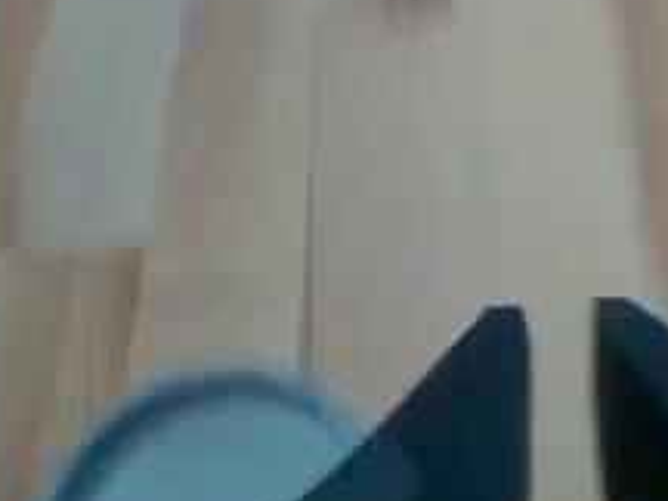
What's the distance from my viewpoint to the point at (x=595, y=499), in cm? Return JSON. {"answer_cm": 23.1}
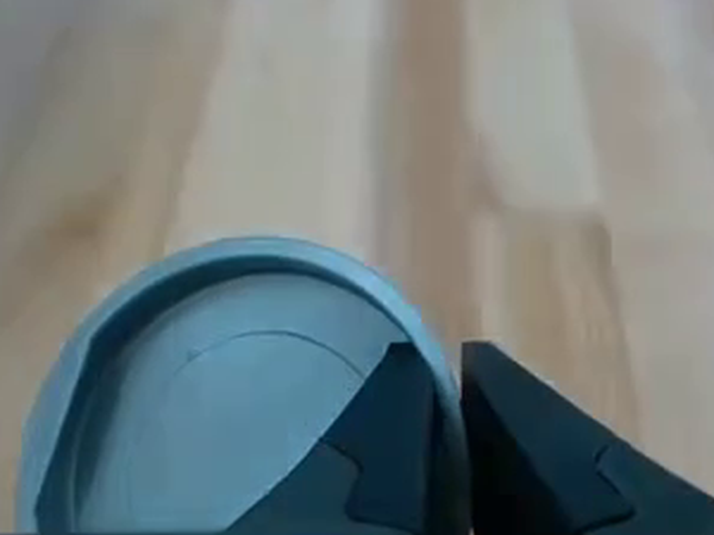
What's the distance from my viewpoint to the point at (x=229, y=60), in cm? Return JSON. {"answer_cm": 33.1}
